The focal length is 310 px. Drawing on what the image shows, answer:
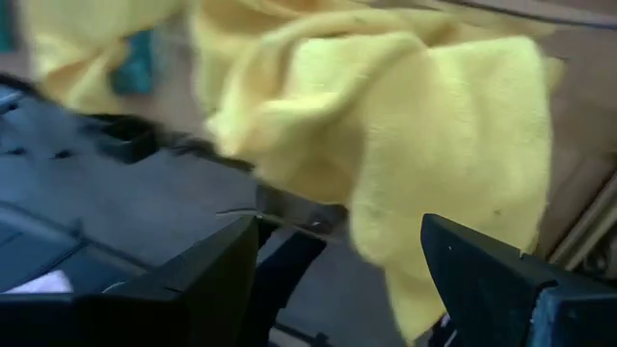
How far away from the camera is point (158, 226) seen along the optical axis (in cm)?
176.3

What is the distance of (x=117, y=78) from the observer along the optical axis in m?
0.304

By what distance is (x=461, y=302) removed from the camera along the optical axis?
0.082m

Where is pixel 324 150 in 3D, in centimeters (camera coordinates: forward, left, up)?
(17.0, -0.6, 1.3)

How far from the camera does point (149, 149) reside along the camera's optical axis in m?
0.332

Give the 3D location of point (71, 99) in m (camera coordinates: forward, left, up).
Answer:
(0.313, 0.243, 0.075)

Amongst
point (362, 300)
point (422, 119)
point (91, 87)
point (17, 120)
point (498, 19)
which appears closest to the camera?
point (422, 119)

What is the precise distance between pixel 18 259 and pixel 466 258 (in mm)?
2903

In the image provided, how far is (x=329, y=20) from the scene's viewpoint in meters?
0.182

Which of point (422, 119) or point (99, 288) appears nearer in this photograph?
point (422, 119)

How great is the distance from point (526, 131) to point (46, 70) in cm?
41.5

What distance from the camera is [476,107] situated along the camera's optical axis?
0.157 meters

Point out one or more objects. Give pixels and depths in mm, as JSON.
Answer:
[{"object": "yellow towel", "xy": [423, 125], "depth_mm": 155}]

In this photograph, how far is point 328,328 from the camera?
1716 mm

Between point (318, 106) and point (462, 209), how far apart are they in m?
0.092

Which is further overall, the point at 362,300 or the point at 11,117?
the point at 11,117

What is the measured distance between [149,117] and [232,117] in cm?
23.5

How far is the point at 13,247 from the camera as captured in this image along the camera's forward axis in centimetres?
217.6
